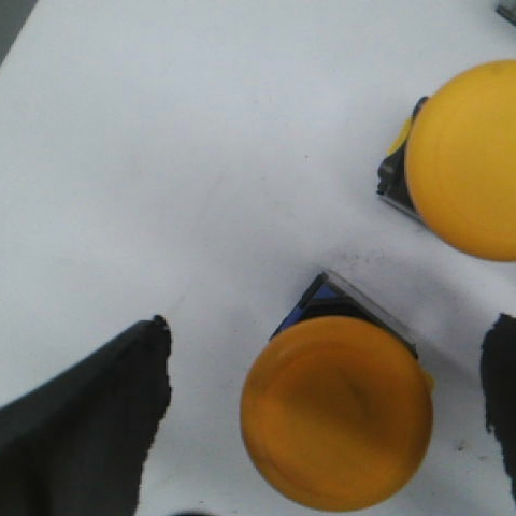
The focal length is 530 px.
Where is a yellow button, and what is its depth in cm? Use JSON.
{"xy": [509, 155], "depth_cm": 9.8}
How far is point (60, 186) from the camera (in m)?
0.179
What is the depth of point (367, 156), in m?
0.174
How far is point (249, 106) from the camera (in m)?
0.176
